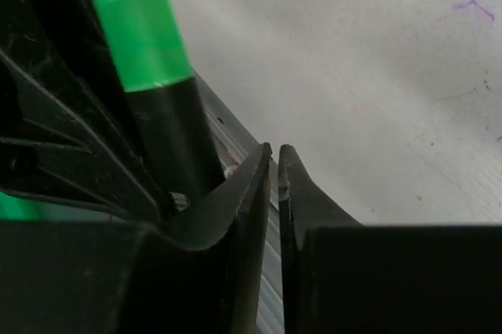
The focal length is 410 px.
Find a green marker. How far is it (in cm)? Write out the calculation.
Pixel: (130, 2)
Endpoints: (127, 98), (193, 76)
Size in the image = √((193 − 127)² + (98 − 76)²) = 70 px
Actual size ≈ 2.0 cm
Distance from the camera = focal length × actual size / size in the image = 410 × 2.0 / 70 = 11.7 cm
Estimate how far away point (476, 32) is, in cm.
25.6
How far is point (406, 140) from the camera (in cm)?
28.6
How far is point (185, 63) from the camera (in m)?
0.12
